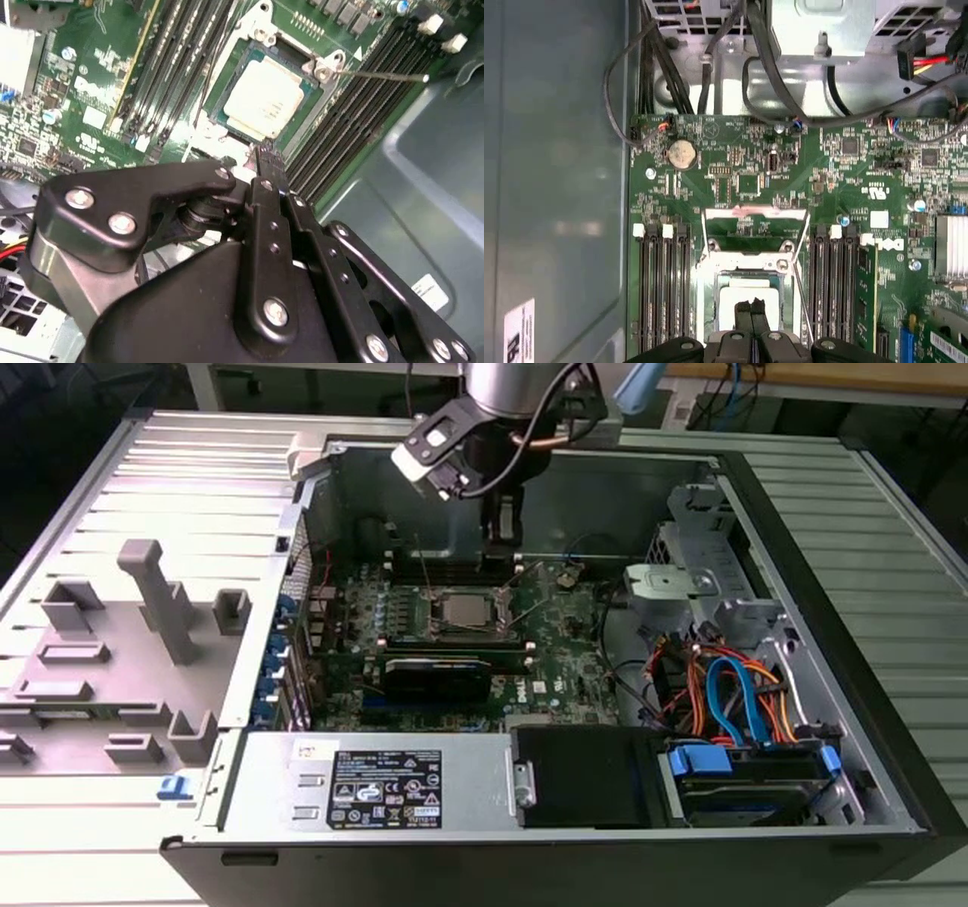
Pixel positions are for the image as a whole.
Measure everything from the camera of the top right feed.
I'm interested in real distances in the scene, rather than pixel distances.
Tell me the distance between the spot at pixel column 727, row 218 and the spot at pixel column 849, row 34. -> about 13.6 cm
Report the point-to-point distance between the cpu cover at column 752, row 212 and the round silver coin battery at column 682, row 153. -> about 6.6 cm
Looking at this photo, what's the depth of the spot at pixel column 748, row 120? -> about 22.0 cm
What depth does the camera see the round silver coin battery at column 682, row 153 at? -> about 21.6 cm
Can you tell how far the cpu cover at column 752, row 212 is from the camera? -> about 21.9 cm
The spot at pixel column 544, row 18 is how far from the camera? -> about 12.7 cm
